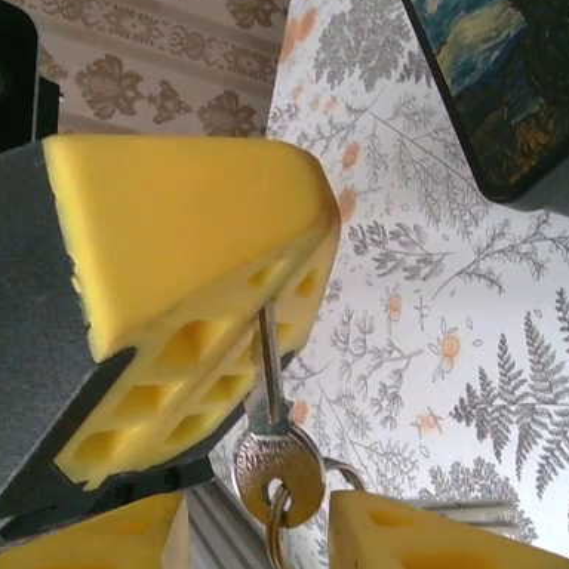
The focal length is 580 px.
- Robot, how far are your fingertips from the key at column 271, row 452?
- 1.1 centimetres
